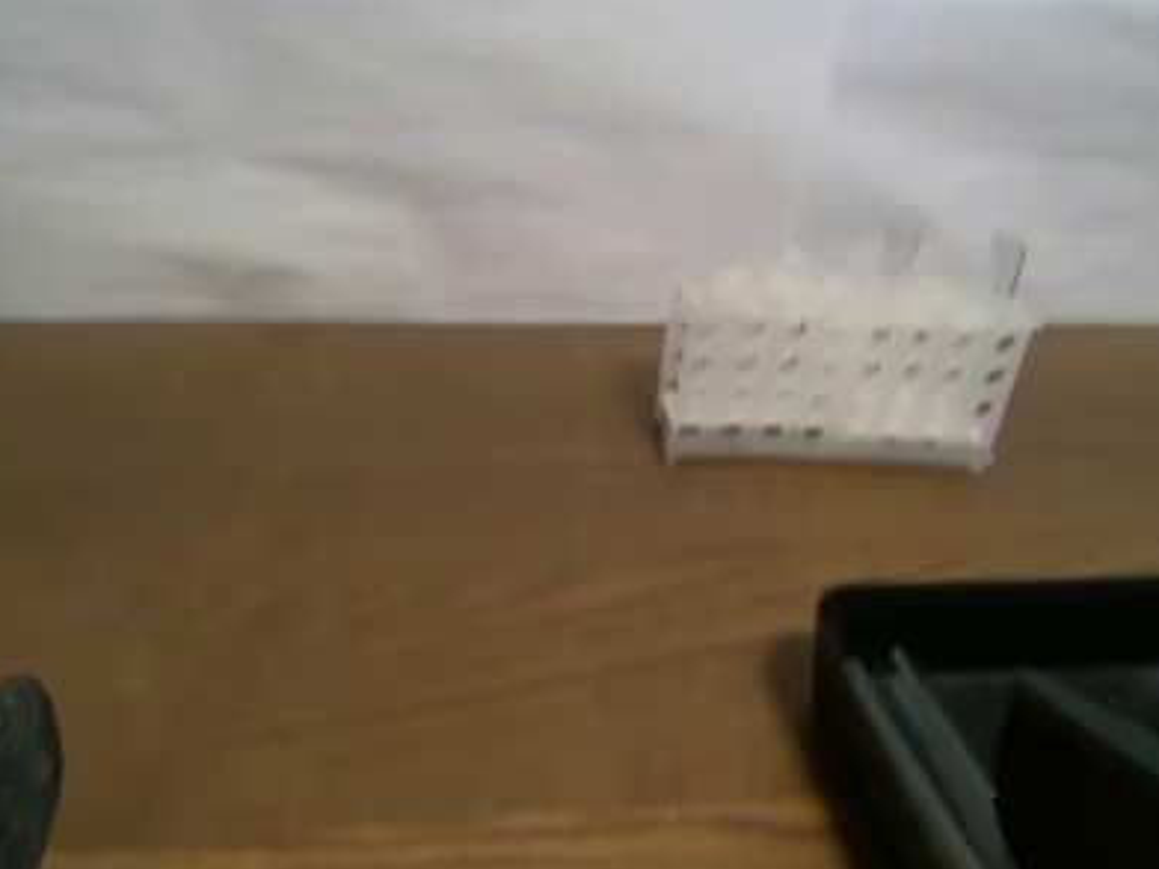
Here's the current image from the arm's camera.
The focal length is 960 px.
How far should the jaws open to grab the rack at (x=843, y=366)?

9.5 cm.

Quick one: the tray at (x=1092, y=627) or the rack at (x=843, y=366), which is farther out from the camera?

The rack.

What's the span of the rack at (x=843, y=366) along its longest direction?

18.5 cm.

